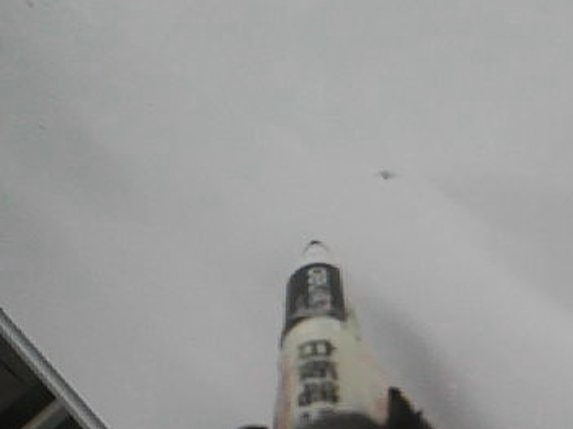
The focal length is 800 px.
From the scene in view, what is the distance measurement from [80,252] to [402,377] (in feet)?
0.72

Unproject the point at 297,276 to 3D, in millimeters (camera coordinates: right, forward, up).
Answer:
(3, 176, -14)

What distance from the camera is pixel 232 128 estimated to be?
13.22 inches

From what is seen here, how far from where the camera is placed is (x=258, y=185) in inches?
13.14

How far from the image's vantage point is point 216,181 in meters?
0.35

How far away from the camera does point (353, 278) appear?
12.14 inches

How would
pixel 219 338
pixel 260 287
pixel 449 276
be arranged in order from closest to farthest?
1. pixel 449 276
2. pixel 260 287
3. pixel 219 338

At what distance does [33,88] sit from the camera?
1.432ft

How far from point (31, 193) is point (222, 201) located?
0.17 meters

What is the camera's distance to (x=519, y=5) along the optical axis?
0.23 m

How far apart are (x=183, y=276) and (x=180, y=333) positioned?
3.3cm

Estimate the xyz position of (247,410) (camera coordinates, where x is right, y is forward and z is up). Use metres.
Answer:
(-0.019, 0.376, -0.093)

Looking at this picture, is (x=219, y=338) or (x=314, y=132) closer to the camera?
(x=314, y=132)

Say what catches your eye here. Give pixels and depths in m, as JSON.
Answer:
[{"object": "marker", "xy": [317, 348], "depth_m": 0.134}]

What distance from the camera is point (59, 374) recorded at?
1.652 feet

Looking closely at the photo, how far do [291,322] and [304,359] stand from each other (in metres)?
0.02

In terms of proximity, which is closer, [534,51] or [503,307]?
[534,51]

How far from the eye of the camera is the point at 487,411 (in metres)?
0.28
